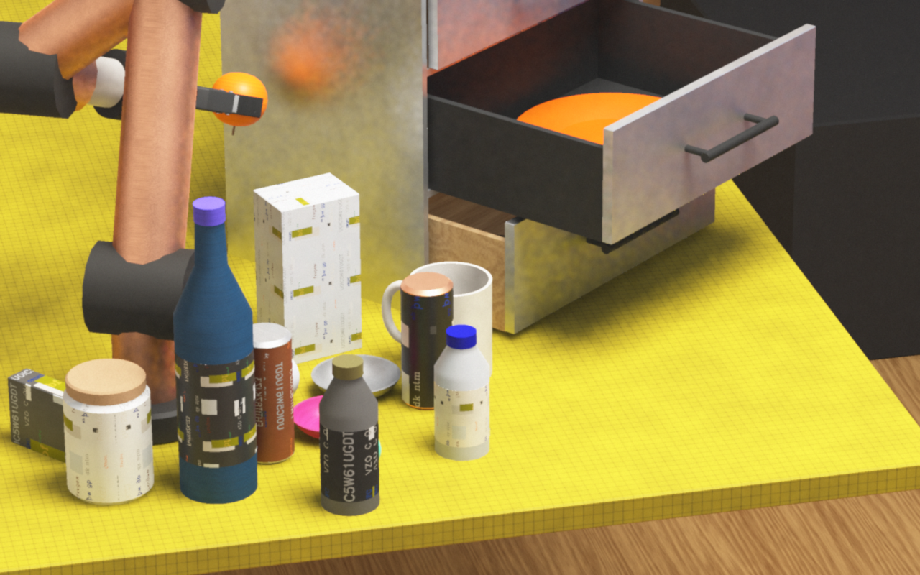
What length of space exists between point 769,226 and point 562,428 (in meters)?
2.054

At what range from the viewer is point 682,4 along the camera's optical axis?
20.769 feet

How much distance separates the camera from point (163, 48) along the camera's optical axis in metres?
3.881

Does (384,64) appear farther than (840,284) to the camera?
No

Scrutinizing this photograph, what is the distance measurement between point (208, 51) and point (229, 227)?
62.0cm

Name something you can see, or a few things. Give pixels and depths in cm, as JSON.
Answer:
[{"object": "bottle", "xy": [461, 397], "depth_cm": 387.8}, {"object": "can", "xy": [423, 333], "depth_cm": 396.9}]

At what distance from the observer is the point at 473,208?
4.445m

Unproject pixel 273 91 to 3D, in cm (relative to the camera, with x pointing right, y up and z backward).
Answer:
(-20.0, 21.0, -423.5)

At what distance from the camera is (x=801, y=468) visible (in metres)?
3.888

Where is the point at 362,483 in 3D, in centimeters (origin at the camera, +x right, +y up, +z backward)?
(-9.3, -18.8, -379.1)

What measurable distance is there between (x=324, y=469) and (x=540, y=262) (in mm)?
464

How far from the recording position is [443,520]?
3.798 m

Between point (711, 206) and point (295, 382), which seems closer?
point (295, 382)

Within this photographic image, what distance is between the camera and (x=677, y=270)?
431.6 cm

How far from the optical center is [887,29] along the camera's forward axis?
614.7 cm

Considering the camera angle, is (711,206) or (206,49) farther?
(206,49)

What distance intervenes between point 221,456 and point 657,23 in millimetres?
840

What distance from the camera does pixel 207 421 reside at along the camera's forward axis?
3790mm
